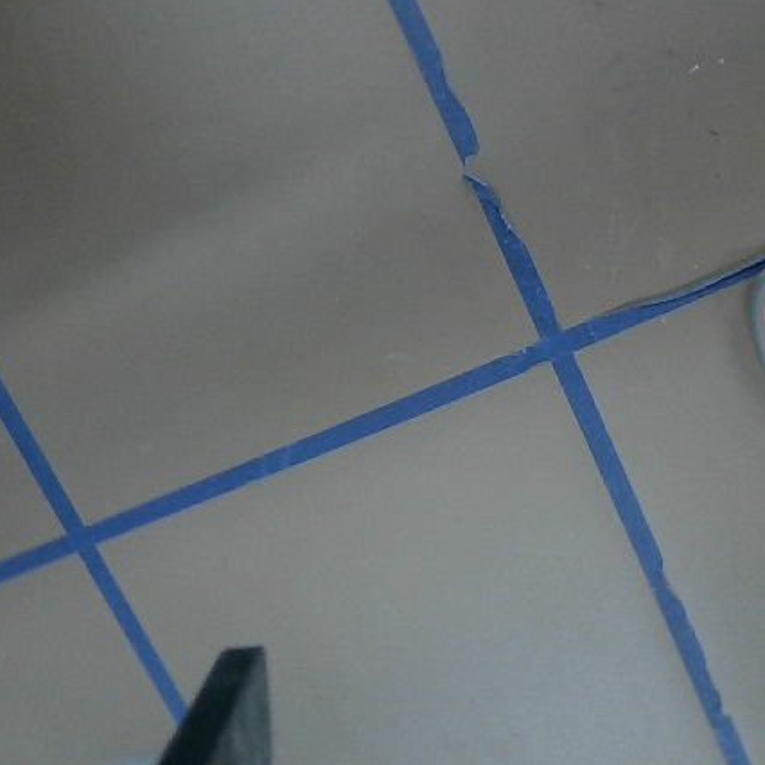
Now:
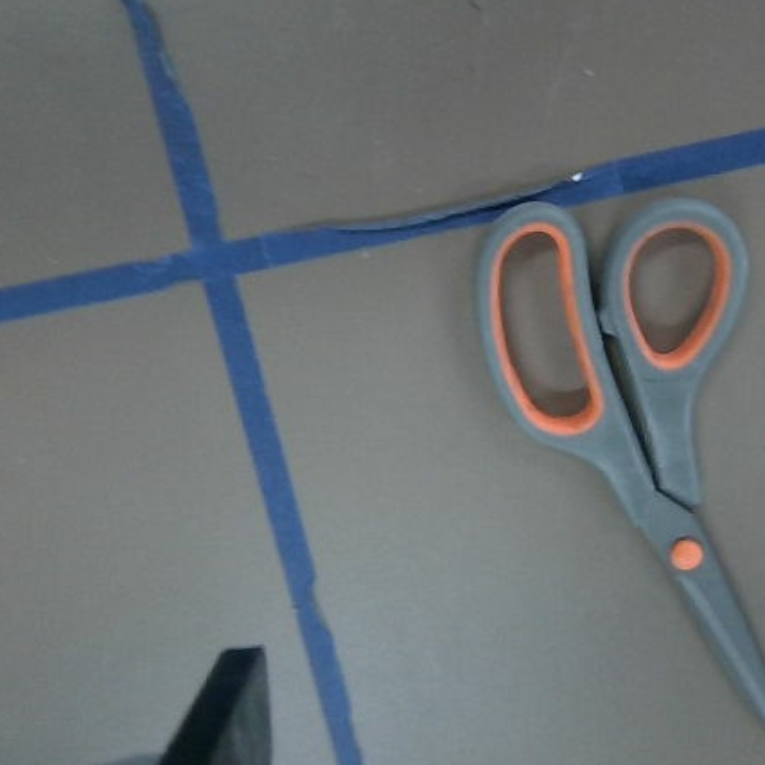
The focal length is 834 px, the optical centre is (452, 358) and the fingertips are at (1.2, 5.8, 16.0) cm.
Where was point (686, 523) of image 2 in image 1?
out of view
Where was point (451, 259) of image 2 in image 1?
[728, 310]
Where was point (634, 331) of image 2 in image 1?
out of view
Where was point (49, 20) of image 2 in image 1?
[425, 211]
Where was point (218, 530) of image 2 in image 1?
[585, 538]
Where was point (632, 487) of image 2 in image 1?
out of view
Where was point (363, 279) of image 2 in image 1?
[665, 336]
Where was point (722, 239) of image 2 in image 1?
out of view
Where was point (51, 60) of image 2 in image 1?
[429, 236]
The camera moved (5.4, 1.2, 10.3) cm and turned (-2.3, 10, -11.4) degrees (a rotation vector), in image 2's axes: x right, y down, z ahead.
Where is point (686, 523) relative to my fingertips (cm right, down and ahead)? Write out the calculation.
Same point in image 1: out of view, so can't triangulate
Depth ≈ 26.4 cm
Right of the camera = (x − centre x) × depth / focal length = (686 − 452) × 26.4 / 834 = 7.4 cm
Down from the camera = (y − centre y) × depth / focal length = (523 − 358) × 26.4 / 834 = 5.2 cm
Offset = (right, down, depth) − fingertips = (7.4, 5.2, 26.4) − (1.2, 5.8, 16.0) = (6.2, -0.6, 10.4) cm
Between the fingers? no
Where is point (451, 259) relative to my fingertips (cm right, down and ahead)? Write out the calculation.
Same point in image 1: (728, 310)
Lens distortion: small
Without the rotation = (728, 310) rotated by (2.3, -10, 11.4) degrees = (582, 318)
Disparity in x = 582 − 451 = 131 px
Pixels from centre = 582 − 452 = 130 px
Depth = (focal length × move right − pixels from centre × move ahead) / disparity = (834 × 5.4 − 130 × 10.3) / 131 = (4503.6 − 1339) / 131 = 3164.6 / 131 = 24.2 cm
Right of the camera = (x − centre x) × depth / focal length = (451 − 452) × 24.2 / 834 = 0.0 cm
Down from the camera = (y − centre y) × depth / focal length = (259 − 358) × 24.2 / 834 = -2.9 cm
Offset = (right, down, depth) − fingertips = (0.0, -2.9, 24.2) − (1.2, 5.8, 16.0) = (-1.2, -8.7, 8.2) cm
Between the fingers? no
